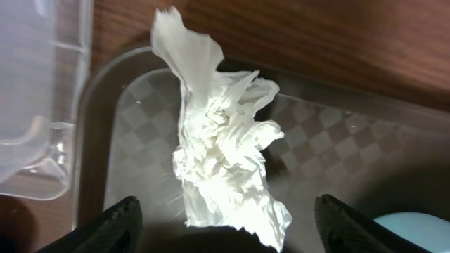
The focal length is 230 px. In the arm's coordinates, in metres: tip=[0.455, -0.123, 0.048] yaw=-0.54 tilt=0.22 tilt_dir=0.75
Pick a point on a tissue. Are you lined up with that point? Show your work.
Tissue: at (219, 169)
Spot straight below the gripper: (221, 175)
Gap right in the picture: about -0.001 m
Gap up in the picture: about 0.004 m
Picture right, in the arm's axes = (cos(yaw), sin(yaw)) = (cos(-0.54), sin(-0.54)) = (0.858, -0.514)
Picture up, in the arm's axes = (-sin(yaw), cos(yaw)) = (0.514, 0.858)
Move = gap right * picture right + gap up * picture up = -0.001 * (0.858, -0.514) + 0.004 * (0.514, 0.858) = (0.001, 0.004) m
Goal = tip + move = (0.455, -0.123) + (0.001, 0.004) = (0.456, -0.119) m
Length of the move = sqrt(0.001^2 + 0.004^2) = 0.004 m
Lined up (within 0.02 m)? 0.004 < 0.02, so yes
